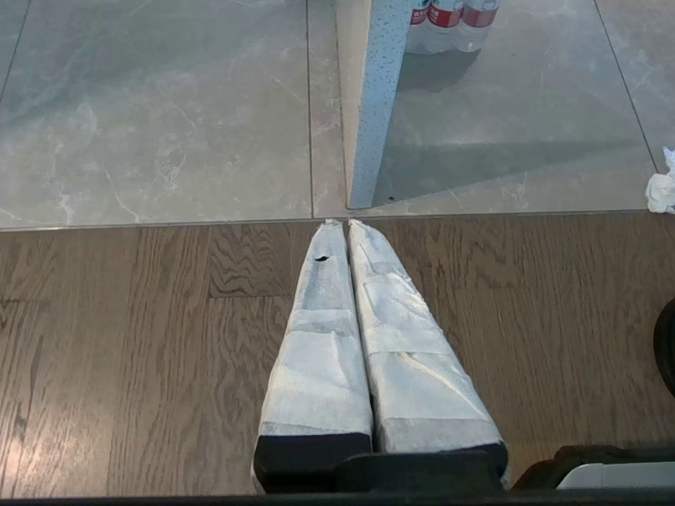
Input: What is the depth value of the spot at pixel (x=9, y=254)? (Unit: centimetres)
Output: 72.6 cm
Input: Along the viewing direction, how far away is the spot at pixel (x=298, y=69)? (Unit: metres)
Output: 0.912 m
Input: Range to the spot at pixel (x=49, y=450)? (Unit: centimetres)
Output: 61.5 cm
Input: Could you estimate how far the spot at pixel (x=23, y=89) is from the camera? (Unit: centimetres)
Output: 86.6 cm
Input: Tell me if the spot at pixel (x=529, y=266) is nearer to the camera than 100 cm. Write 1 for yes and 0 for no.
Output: 1
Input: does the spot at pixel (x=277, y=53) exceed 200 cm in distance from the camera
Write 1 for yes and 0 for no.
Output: 0
